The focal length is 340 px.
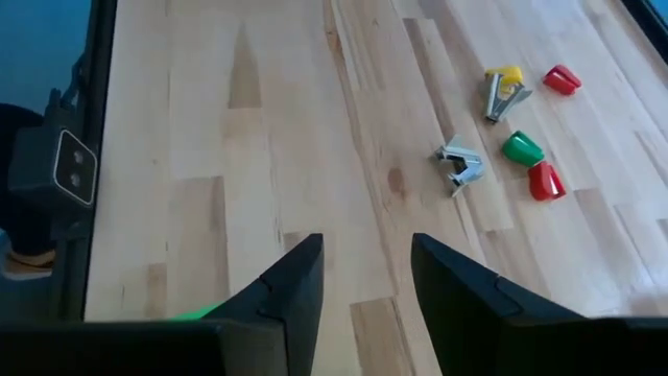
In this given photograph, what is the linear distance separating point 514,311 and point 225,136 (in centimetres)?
28.9

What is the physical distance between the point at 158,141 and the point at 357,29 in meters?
0.25

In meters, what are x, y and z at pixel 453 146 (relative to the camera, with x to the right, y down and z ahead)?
(0.106, -0.038, 0.321)

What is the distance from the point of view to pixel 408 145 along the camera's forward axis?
343mm

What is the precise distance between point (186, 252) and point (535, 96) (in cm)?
42.3

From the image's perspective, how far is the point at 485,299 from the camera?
6.4 centimetres

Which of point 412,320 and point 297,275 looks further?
point 412,320

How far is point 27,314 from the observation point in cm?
22.6

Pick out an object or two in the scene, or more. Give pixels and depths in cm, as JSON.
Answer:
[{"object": "yellow-topped silver stapler remover", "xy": [503, 97], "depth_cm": 38.3}]

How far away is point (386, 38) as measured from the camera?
15.83 inches

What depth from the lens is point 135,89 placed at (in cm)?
30.7

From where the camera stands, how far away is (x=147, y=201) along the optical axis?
26.8 centimetres

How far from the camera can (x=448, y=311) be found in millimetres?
78

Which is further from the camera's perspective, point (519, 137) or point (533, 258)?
point (519, 137)

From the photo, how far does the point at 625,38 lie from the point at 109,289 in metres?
0.72

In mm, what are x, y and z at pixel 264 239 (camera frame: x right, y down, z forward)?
(-63, 42, 275)

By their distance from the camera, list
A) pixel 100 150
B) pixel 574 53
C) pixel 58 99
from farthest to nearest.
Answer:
pixel 574 53 > pixel 100 150 > pixel 58 99

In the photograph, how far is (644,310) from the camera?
320mm
